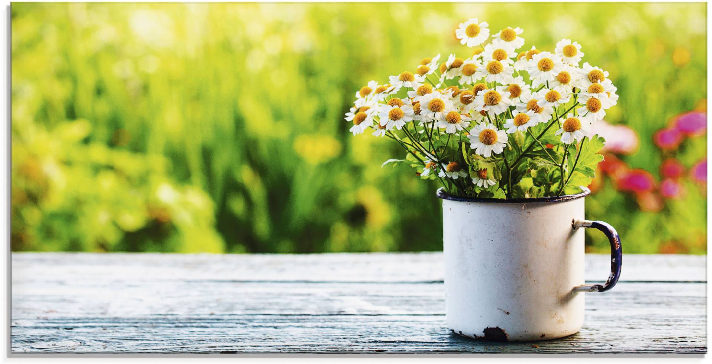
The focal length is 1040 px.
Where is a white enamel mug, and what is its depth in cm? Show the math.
Position in the image: (518, 266)
Endpoints: (445, 269), (621, 262)
Size in the image = sqrt((621 - 445)^2 + (269 - 262)^2) = 176 px
True size ≈ 10.4 cm
Depth = focal length * true size / size in the image = 1040 * 10.4 / 176 = 61.5 cm
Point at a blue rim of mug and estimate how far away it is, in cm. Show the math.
Position in the image: (513, 201)
Endpoints: (438, 197), (589, 194)
Size in the image = sqrt((589 - 438)^2 + (197 - 194)^2) = 151 px
True size ≈ 9.1 cm
Depth = focal length * true size / size in the image = 1040 * 9.1 / 151 = 62.7 cm
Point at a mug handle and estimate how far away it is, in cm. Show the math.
Position in the image: (614, 255)
Endpoints: (602, 221), (606, 290)
Size in the image = sqrt((606 - 602)^2 + (290 - 221)^2) = 69 px
True size ≈ 4.1 cm
Depth = focal length * true size / size in the image = 1040 * 4.1 / 69 = 61.8 cm
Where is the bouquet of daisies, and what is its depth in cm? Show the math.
Position in the image: (495, 116)
Endpoints: (347, 114), (602, 118)
Size in the image = sqrt((602 - 347)^2 + (118 - 114)^2) = 255 px
True size ≈ 14.7 cm
Depth = focal length * true size / size in the image = 1040 * 14.7 / 255 = 60.0 cm
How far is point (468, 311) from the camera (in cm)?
63.0
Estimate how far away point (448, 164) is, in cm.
60.2
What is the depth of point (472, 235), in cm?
61.7
